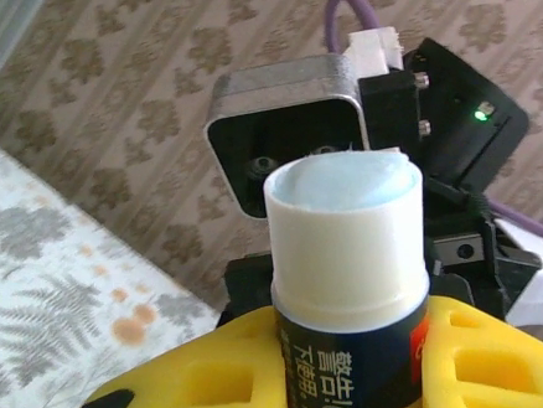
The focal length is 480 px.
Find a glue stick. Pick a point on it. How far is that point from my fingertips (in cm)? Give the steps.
Where the fingertips would meet: at (353, 331), depth ≈ 9.4 cm
Glue stick: at (348, 289), depth ≈ 6.6 cm
Ahead = object depth - fingertip depth = 6.6 - 9.4 = -2.8 cm
Right of the fingertips ≈ -0.1 cm
Down from the fingertips ≈ -1.6 cm
Distance = √(ahead² + right² + down²) = √((-2.8)² + (-0.1)² + (-1.6)²) = 3.2 cm
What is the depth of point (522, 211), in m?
0.73
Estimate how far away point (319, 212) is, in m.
0.06
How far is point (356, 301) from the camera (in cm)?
6.6
